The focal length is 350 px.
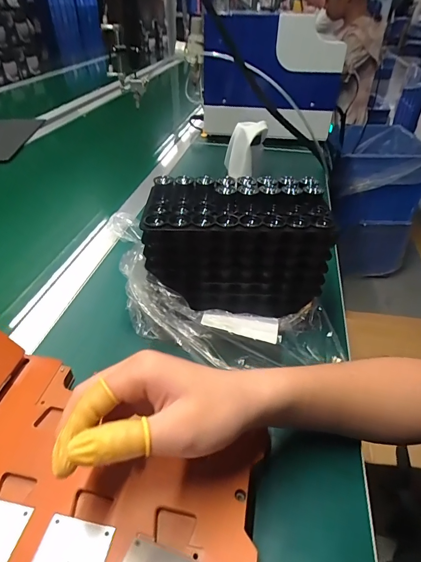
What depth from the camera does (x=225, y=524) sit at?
0.241 metres

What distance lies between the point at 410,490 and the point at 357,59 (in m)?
1.419

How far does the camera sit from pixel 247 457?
0.895 ft

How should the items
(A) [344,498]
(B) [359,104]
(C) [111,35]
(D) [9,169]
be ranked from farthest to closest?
1. (B) [359,104]
2. (D) [9,169]
3. (C) [111,35]
4. (A) [344,498]

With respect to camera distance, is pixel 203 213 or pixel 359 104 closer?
pixel 203 213

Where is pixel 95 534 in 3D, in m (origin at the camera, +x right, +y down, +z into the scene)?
(-0.077, 0.168, 0.234)

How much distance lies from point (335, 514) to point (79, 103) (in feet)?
4.351

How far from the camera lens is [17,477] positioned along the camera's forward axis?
10.28 inches

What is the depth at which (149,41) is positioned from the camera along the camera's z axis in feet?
7.656

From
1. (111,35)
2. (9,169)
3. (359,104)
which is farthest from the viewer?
(359,104)

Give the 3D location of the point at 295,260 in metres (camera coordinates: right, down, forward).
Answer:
(0.088, -0.021, 0.362)

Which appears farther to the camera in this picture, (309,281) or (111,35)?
(111,35)

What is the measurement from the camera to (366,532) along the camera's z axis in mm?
260

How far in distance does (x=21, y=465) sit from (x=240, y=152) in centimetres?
61.5

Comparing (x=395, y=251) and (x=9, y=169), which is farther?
(x=395, y=251)

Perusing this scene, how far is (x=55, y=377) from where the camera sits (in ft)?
1.072

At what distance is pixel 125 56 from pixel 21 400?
678 millimetres

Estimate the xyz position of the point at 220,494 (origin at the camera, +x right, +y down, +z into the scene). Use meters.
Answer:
(0.007, 0.154, 0.256)

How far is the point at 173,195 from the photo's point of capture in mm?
388

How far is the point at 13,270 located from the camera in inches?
43.63

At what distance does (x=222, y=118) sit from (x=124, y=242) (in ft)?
1.743

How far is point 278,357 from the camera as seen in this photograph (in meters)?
0.357

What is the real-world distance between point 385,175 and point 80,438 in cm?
139.9
